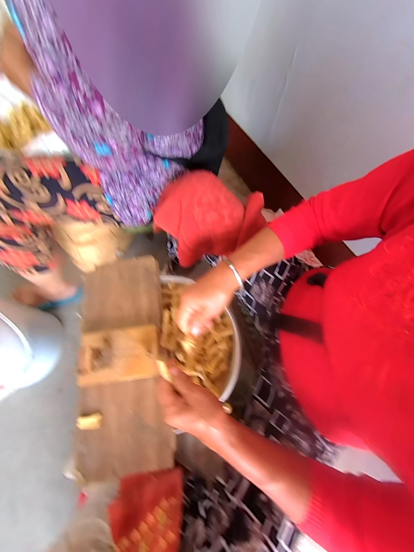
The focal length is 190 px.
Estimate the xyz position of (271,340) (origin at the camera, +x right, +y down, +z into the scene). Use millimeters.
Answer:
(136, 138, 407)

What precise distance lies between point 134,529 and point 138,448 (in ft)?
0.51

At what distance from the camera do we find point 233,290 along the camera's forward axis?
304 mm

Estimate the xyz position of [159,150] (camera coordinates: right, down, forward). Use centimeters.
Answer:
(-9.9, -26.2, 39.9)

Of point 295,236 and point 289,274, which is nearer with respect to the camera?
point 295,236

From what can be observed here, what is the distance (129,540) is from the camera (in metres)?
0.33

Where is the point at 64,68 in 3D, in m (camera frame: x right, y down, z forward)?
(-0.159, -0.233, 0.215)

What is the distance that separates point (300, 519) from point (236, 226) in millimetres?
425

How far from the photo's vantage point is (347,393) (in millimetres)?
247

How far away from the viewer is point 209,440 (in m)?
0.26

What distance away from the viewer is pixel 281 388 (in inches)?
15.49

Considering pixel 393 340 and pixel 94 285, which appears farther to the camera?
pixel 94 285

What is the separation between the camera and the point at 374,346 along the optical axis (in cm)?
21.7

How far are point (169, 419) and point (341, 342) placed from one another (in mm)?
252

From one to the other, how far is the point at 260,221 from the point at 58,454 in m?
0.90

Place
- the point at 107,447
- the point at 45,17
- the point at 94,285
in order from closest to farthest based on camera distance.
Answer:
the point at 45,17 → the point at 107,447 → the point at 94,285

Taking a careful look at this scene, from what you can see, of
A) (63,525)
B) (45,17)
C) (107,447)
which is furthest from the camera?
(63,525)

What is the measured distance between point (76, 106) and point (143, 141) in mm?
157

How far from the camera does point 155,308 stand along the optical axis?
410mm

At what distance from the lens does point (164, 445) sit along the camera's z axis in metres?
0.33

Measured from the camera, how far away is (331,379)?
0.27m

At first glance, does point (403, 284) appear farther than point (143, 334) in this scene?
No
